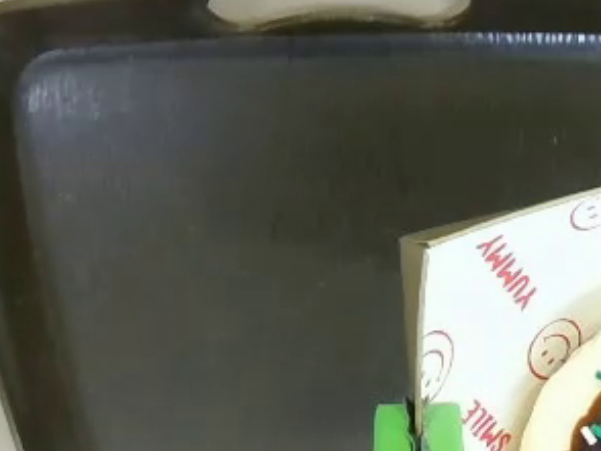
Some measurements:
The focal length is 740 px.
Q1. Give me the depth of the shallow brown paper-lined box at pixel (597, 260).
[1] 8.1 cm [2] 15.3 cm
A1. [2]

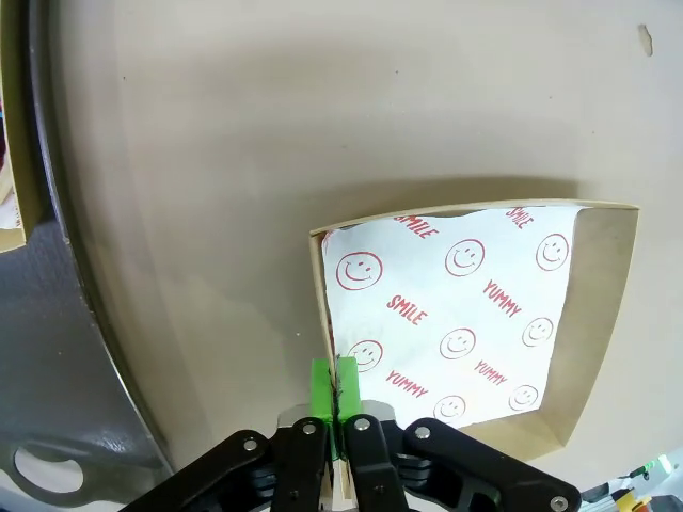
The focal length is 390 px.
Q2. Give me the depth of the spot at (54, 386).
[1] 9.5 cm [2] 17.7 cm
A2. [2]

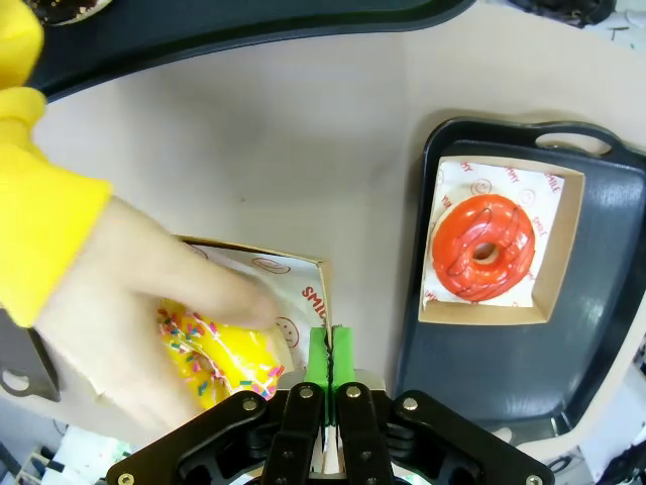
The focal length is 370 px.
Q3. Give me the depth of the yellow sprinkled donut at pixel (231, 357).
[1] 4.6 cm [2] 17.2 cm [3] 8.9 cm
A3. [2]

